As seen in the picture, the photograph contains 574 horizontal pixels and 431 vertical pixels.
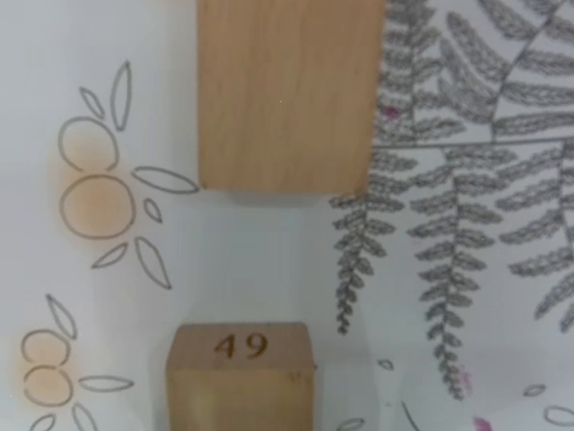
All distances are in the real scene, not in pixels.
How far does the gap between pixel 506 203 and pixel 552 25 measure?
2.8cm

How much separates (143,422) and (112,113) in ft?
0.191

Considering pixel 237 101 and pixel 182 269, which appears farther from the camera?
pixel 182 269

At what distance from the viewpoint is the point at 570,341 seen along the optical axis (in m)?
0.099

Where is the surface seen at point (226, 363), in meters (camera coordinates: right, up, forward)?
(-0.010, -0.023, 0.081)

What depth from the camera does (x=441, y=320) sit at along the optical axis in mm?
95

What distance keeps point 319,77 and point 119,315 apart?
56 mm

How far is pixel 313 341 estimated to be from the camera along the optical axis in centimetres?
9.4

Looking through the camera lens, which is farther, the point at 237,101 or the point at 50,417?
the point at 50,417

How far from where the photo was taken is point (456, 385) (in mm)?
100

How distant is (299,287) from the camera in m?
0.091

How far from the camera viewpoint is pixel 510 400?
102 mm

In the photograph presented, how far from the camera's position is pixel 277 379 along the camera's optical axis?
0.080 m

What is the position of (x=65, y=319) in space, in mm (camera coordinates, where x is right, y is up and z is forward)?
(-42, -19, 90)

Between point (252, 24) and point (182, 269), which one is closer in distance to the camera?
point (252, 24)

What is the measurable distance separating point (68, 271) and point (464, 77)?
76mm

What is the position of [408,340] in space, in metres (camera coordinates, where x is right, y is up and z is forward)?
(0.023, -0.023, 0.095)

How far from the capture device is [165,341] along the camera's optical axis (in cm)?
9.3

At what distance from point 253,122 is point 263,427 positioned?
4.8 cm

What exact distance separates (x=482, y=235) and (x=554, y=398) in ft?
0.128

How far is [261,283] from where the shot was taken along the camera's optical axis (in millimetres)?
90
